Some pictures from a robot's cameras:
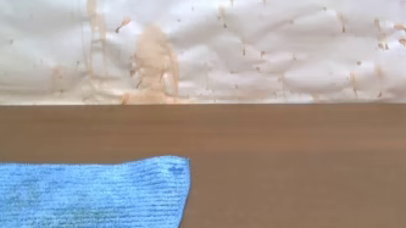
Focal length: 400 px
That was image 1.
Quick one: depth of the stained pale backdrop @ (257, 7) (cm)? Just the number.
56.4
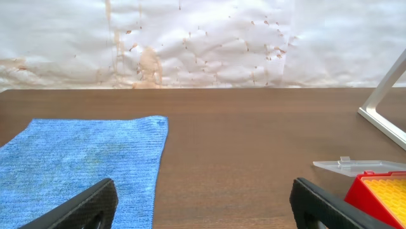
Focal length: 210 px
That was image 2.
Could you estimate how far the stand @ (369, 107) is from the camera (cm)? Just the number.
46.9
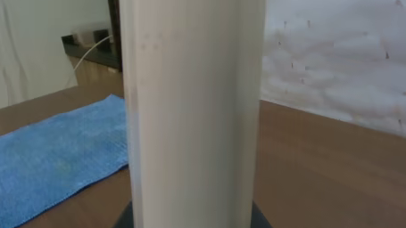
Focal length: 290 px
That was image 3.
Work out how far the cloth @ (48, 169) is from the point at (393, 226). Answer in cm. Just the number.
43.4
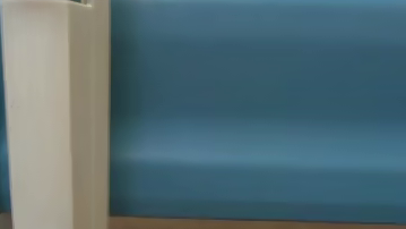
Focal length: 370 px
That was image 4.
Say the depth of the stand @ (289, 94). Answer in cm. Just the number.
12.1
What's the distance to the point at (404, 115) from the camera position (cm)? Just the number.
12.7
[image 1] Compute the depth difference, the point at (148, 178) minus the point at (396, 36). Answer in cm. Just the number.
-13.2
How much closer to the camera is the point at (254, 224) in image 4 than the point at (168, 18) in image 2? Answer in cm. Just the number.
7.7
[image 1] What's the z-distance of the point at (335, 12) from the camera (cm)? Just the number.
55.7
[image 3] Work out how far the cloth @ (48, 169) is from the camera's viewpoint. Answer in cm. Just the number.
42.7
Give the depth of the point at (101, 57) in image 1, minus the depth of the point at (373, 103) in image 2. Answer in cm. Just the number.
14.7
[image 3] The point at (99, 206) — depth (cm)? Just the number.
34.7
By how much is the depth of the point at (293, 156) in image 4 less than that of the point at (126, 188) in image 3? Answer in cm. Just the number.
25.5
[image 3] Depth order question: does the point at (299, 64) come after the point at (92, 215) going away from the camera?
yes
